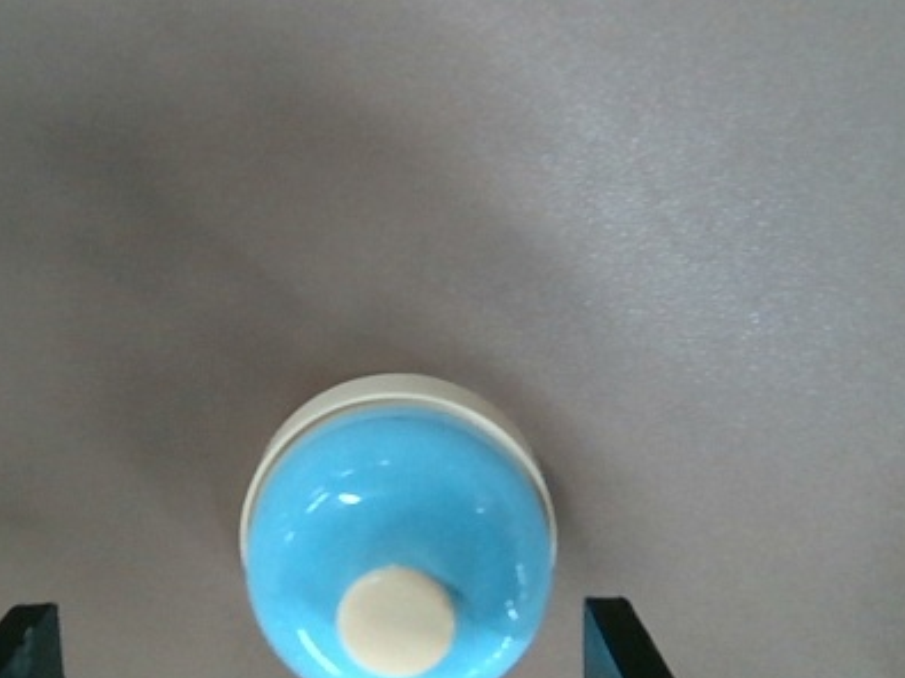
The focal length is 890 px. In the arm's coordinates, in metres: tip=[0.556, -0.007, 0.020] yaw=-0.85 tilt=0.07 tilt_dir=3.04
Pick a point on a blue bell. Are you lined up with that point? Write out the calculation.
Blue bell: at (399, 569)
Where the gripper would land: (322, 617)
Offset right in the image ≈ 0.015 m
Offset up in the image ≈ 0.017 m
Image right, in the arm's axes = (cos(yaw), sin(yaw)) = (cos(-0.85), sin(-0.85)) = (0.660, -0.751)
Image up, in the arm's axes = (-sin(yaw), cos(yaw)) = (0.751, 0.660)
Move = offset right · image right + offset up · image up = 0.015 · (0.660, -0.751) + 0.017 · (0.751, 0.660) = (0.023, 0.000) m
Target = tip + move = (0.556, -0.007) + (0.023, 0.000) = (0.579, -0.007) m
Length of the move = √(0.023² + 0.000²) = 0.023 m
Lined up (within 0.02 m)? 0.023 ≥ 0.02, so no
